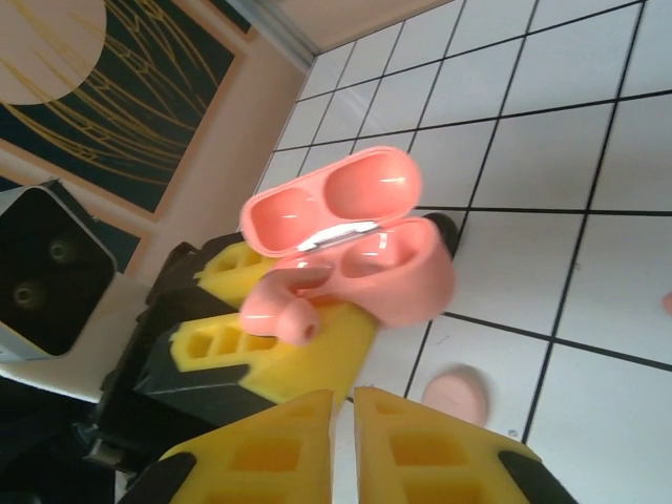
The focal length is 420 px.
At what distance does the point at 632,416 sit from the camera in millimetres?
242

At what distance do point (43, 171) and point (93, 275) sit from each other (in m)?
0.538

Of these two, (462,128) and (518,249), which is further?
(462,128)

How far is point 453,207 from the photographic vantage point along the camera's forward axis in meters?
0.397

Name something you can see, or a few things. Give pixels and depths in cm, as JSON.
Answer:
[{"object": "coral-pink charging case", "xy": [415, 278], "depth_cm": 10.9}]

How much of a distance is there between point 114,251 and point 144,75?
272 mm

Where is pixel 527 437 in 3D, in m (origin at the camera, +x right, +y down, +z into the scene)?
(0.128, 0.121, 0.275)

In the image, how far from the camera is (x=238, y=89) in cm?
72.4

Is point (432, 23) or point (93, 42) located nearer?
point (432, 23)

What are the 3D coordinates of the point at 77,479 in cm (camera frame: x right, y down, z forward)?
(-13.5, 11.6, 21.4)

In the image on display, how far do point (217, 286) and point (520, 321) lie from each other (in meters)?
0.244

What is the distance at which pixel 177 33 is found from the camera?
649mm

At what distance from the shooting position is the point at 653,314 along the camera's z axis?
0.255 meters

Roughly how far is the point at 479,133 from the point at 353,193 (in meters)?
0.335

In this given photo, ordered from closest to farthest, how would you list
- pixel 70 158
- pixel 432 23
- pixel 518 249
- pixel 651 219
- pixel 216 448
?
pixel 216 448 < pixel 651 219 < pixel 518 249 < pixel 432 23 < pixel 70 158

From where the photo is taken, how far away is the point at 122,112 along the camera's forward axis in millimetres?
612

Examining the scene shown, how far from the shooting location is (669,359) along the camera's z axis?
24.1 centimetres

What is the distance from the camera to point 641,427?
23.8cm
